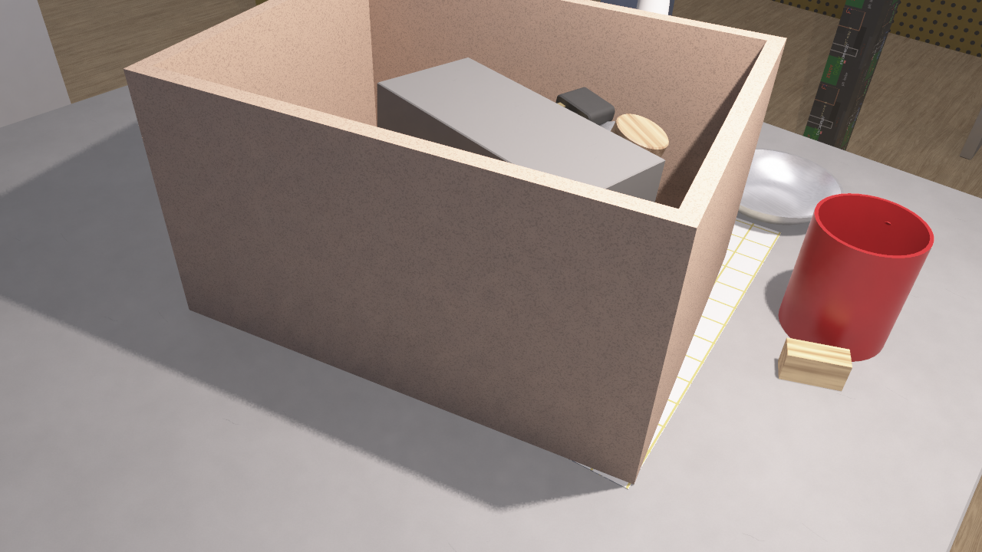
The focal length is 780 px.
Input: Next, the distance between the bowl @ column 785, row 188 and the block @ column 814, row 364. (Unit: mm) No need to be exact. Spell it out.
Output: Three hundred millimetres
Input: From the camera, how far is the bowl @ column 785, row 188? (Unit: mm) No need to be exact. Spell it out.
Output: Eight hundred fifty-six millimetres
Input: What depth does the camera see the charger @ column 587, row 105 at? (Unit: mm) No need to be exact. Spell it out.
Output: Six hundred fifty millimetres
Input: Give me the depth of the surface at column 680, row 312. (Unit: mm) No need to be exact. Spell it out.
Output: Four hundred seventy millimetres
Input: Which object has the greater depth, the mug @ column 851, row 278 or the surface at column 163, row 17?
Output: The surface at column 163, row 17
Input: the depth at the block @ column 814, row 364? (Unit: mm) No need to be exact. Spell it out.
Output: Six hundred sixteen millimetres
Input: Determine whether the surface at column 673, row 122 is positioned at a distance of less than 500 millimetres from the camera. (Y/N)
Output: N
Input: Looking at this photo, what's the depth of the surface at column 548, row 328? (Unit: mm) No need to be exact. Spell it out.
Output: Four hundred ninety-seven millimetres
